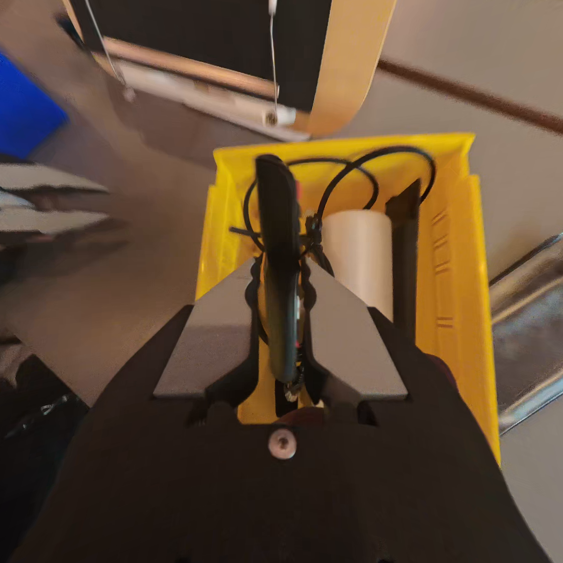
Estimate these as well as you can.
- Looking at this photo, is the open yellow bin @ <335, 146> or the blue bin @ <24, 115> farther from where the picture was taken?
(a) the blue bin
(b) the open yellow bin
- (a)
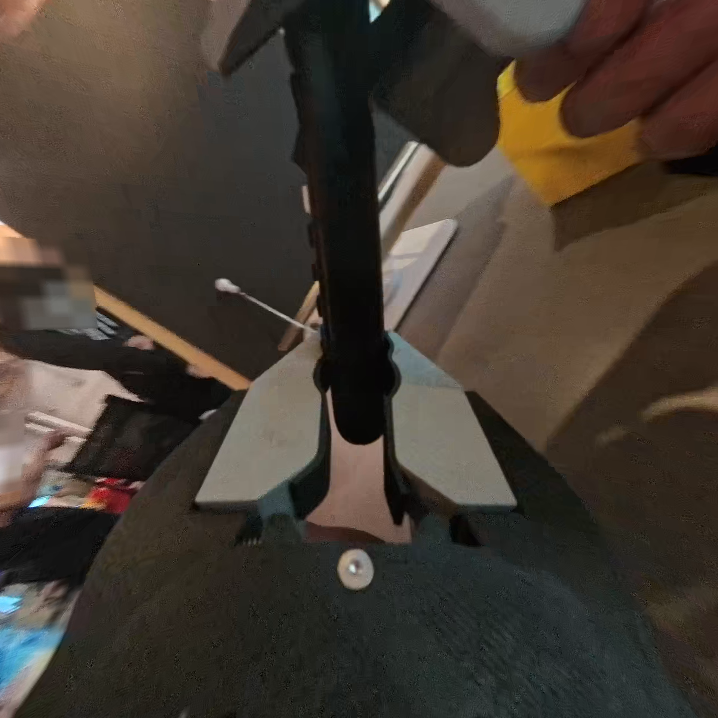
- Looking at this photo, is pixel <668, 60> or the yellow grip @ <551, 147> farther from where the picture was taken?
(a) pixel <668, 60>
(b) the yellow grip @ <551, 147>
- (b)
